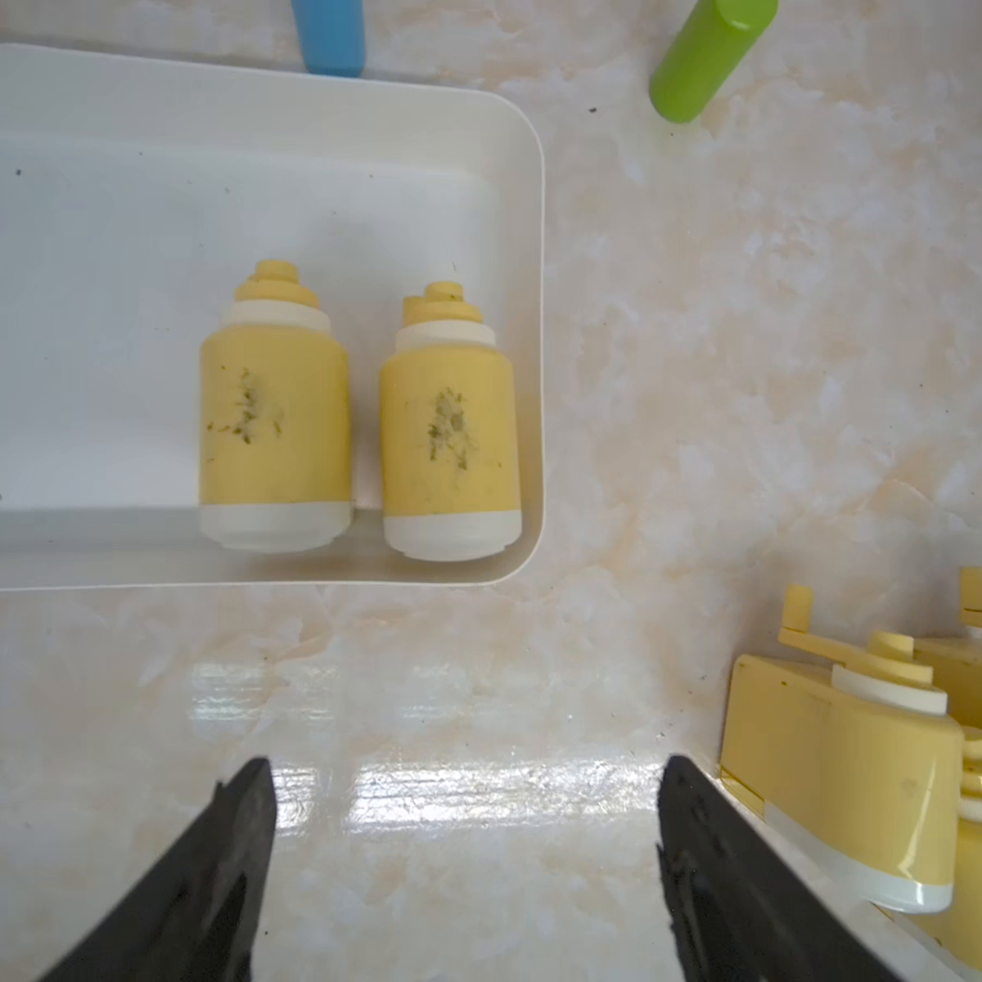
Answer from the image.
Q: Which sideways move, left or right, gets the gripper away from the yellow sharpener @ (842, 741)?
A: left
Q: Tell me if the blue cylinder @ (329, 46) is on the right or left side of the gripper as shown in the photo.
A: left
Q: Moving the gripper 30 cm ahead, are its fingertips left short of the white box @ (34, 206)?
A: no
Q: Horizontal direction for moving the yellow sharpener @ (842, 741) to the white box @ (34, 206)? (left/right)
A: left
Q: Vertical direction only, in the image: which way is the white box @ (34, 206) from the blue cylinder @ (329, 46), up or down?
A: down
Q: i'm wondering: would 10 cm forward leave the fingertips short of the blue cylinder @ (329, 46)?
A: yes
